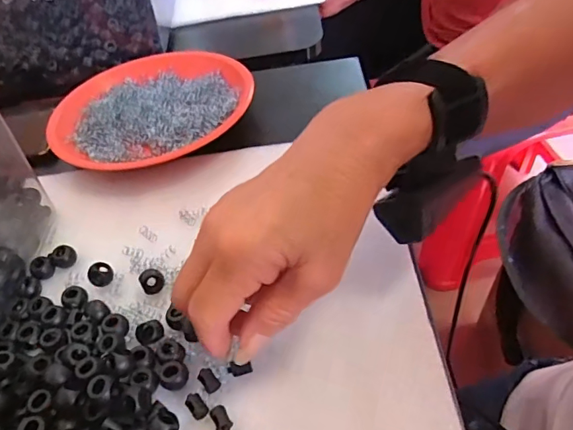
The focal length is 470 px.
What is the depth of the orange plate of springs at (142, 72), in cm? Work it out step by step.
Edge pixels: (47, 143), (253, 79)
Physical span ≈ 20.6 cm
Span in the image = √((253 - 47)² + (143 - 79)²) = 216 px
Distance = focal length · physical span / span in the image = 470 · 20.6 / 216 = 44.8 cm
